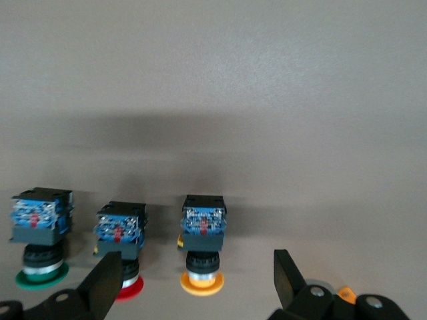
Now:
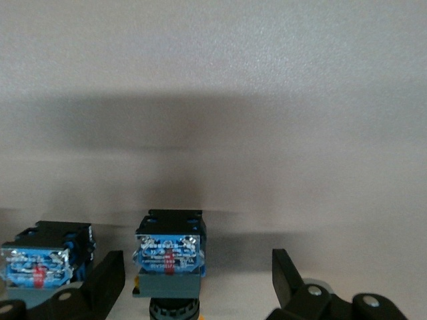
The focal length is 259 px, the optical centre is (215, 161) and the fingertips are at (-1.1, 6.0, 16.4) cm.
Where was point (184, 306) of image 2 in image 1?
[211, 257]
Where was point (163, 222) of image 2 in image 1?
[199, 201]
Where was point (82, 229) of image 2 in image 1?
[141, 207]
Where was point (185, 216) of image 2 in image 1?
[213, 198]
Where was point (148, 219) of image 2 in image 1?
[188, 200]
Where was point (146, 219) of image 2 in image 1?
[187, 200]
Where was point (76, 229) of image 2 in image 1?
[138, 206]
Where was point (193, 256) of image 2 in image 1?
[220, 222]
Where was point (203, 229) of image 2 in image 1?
[225, 206]
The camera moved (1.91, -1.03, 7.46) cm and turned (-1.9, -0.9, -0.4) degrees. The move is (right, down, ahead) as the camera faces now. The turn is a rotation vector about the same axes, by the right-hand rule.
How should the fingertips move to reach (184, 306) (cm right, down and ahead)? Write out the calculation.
Same point in image 1: (211, 257)
Lens distortion: small
Corrected for the turn = (211, 257) rotated by (1.9, 0.9, 0.4) degrees = (214, 247)
Shift in y = 247 - 306 = -59 px
Pixels from centre = 247 - 161 = 86 px
Depth = (focal length · move down - pixels from centre · move ahead) / shift = (259 · (-1.03) - 86 · 7.46) / (-59) = (-266.77 - 641.56) / (-59) = -908.33 / (-59) = 15.4 cm
Right of the camera = (x - centre x) · depth / focal length = (184 - 215) · 15.4 / 259 = -1.8 cm
Down from the camera = (y - centre y) · depth / focal length = (306 - 161) · 15.4 / 259 = 8.6 cm
From the fingertips = (right, down, depth) - fingertips = (-1.8, 8.6, 15.4) - (-1.1, 6.0, 16.4) = (-0.7, 2.6, -1.0) cm
Would closing now pinch that exact spot? no
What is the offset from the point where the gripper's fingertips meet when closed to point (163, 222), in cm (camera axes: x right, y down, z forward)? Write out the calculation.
Same point in image 1: (199, 201)
Lens distortion: small
Corrected for the turn = (199, 201) rotated by (1.9, 0.9, 0.4) degrees = (203, 192)
Shift in x = 203 - 163 = 40 px
Pixels from centre = 203 - 215 = -12 px
Depth = (focal length · move right - pixels from centre · move ahead) / shift = (259 · 1.91 - (-12) · 7.46) / 40 = (494.69 - (-89.52)) / 40 = 584.21 / 40 = 14.6 cm
Right of the camera = (x - centre x) · depth / focal length = (163 - 215) · 14.6 / 259 = -2.9 cm
Down from the camera = (y - centre y) · depth / focal length = (222 - 161) · 14.6 / 259 = 3.4 cm
From the fingertips = (right, down, depth) - fingertips = (-2.9, 3.4, 14.6) - (-1.1, 6.0, 16.4) = (-1.8, -2.6, -1.8) cm
Would closing now pinch that exact spot? no
